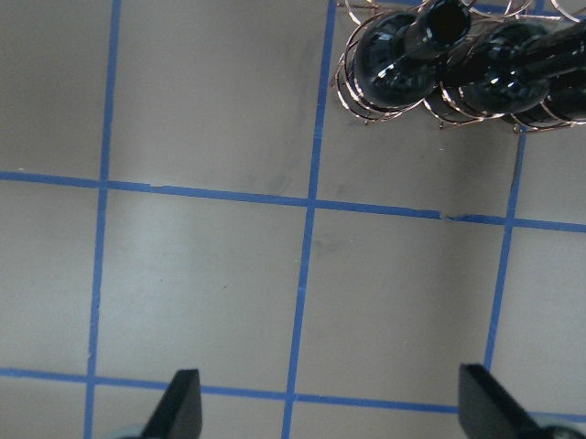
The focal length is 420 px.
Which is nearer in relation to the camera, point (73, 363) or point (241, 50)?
point (241, 50)

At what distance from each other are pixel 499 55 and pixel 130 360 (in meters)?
0.505

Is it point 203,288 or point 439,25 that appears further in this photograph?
point 203,288

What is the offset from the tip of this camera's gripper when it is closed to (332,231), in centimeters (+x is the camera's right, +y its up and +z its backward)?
(3.0, 4.2, -34.3)

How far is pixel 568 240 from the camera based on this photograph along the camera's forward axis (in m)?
0.507

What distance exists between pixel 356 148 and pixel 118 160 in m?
0.277

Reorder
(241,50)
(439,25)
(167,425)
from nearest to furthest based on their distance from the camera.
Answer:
1. (167,425)
2. (439,25)
3. (241,50)

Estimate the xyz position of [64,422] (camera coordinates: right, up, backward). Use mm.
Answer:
(-290, -256, -522)

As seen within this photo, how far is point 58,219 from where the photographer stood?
0.497 m

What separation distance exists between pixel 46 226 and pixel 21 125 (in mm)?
119

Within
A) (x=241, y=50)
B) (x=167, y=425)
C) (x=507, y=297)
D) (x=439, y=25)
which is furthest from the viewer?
(x=507, y=297)

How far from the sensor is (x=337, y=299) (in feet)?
1.675

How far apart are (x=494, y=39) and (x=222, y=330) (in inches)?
16.26

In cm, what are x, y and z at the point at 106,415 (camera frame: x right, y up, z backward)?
(-23.7, -24.7, -52.2)

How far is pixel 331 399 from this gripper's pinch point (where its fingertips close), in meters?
0.400

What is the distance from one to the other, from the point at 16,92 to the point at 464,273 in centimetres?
56.6

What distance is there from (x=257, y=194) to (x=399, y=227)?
173mm

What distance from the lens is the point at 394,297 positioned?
0.511 m

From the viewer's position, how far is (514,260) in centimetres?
50.9

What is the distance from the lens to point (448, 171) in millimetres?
497

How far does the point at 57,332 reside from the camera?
1.674ft

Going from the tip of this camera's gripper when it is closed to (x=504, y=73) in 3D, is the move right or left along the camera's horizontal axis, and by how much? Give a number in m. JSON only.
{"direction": "right", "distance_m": 0.147}

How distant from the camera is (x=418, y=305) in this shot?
20.19 inches

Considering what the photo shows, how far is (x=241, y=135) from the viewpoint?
0.490 meters

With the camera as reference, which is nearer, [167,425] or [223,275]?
[167,425]

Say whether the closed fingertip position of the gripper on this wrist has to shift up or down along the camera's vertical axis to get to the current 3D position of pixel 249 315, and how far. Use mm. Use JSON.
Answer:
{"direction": "down", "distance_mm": 59}

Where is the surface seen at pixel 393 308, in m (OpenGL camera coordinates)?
(0.115, -0.112, -0.513)
